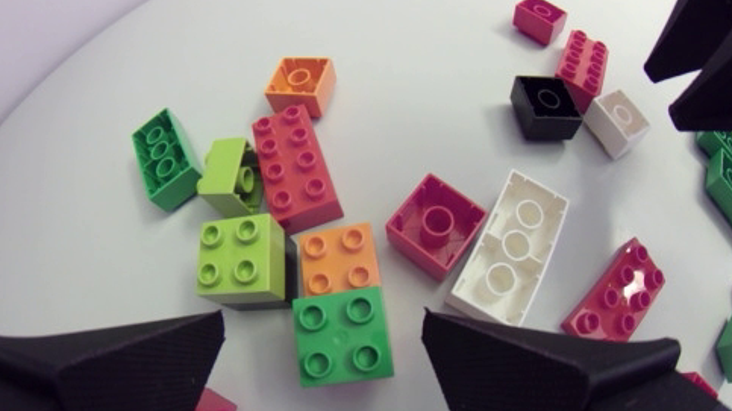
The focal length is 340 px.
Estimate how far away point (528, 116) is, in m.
0.146
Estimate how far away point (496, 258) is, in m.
0.126
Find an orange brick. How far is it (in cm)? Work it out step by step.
Position in the image: (338, 250)
Opposite edges: (300, 265), (375, 253)
Size in pixels = sqrt((375 - 300)^2 + (265 - 253)^2) = 76 px
Real size: about 3.1 cm
Depth = focal length * real size / size in pixels = 340 * 3.1 / 76 = 13.9 cm
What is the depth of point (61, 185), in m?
0.242
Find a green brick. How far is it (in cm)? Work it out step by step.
Position in the image: (338, 319)
Opposite edges: (297, 343), (387, 331)
Size in pixels = sqrt((387 - 297)^2 + (343 - 331)^2) = 91 px
Real size: about 3.1 cm
Depth = focal length * real size / size in pixels = 340 * 3.1 / 91 = 11.6 cm
